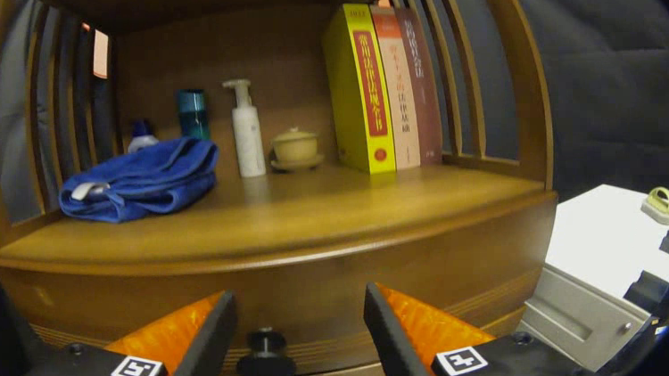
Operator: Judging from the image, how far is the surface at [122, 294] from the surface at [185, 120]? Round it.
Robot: The surface at [185, 120] lies at a distance from the surface at [122, 294] of about 41 cm.
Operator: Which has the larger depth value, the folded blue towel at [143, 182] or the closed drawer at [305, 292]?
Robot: From the camera's viewpoint, the farther of the folded blue towel at [143, 182] and the closed drawer at [305, 292] is the folded blue towel.
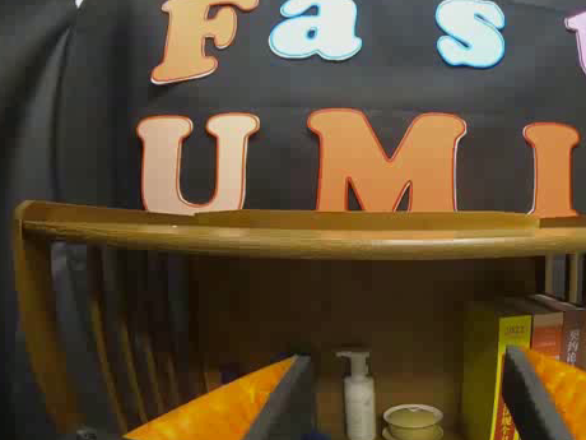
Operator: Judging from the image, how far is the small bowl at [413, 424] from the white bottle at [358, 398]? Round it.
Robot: The white bottle at [358, 398] lies at a distance from the small bowl at [413, 424] of about 9 cm.
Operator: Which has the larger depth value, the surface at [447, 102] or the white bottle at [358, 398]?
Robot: From the camera's viewpoint, the farther of the surface at [447, 102] and the white bottle at [358, 398] is the surface at [447, 102].
